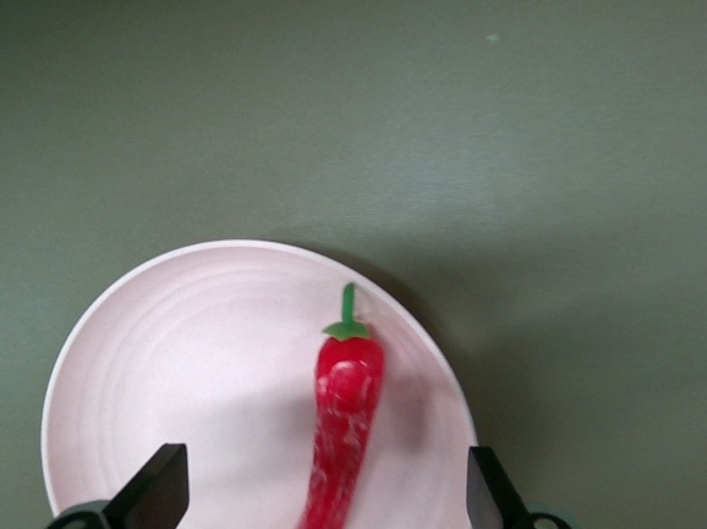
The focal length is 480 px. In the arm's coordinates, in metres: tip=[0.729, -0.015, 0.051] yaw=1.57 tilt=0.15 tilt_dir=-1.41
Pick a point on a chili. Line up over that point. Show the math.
Chili: at (338, 437)
Spot straight below the gripper: (344, 421)
Offset right in the image ≈ -0.003 m
Offset up in the image ≈ -0.008 m
Image right, in the arm's axes = (cos(yaw), sin(yaw)) = (cos(1.57), sin(1.57)) = (0.001, 1.000)
Image up, in the arm's axes = (-sin(yaw), cos(yaw)) = (-1.000, 0.001)
Move = offset right * image right + offset up * image up = -0.003 * (0.001, 1.000) + (-0.008) * (-1.000, 0.001) = (0.008, -0.003) m
New position = tip + move = (0.729, -0.015) + (0.008, -0.003) = (0.737, -0.018) m
Length of the move = sqrt(0.008^2 + (-0.003)^2) = 0.009 m
Already lined up (within 0.02 m)? 0.009 < 0.02, so yes
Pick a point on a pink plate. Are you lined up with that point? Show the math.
Pink plate: at (185, 358)
Spot straight below the gripper: (344, 421)
Offset right in the image ≈ -0.080 m
Offset up in the image ≈ 0.018 m
Image right, in the arm's axes = (cos(yaw), sin(yaw)) = (cos(1.57), sin(1.57)) = (0.001, 1.000)
Image up, in the arm's axes = (-sin(yaw), cos(yaw)) = (-1.000, 0.001)
Move = offset right * image right + offset up * image up = -0.080 * (0.001, 1.000) + 0.018 * (-1.000, 0.001) = (-0.018, -0.080) m
New position = tip + move = (0.729, -0.015) + (-0.018, -0.080) = (0.711, -0.095) m
Length of the move = sqrt((-0.018)^2 + (-0.080)^2) = 0.082 m
Lined up (within 0.02 m)? 0.082 >= 0.02, so no
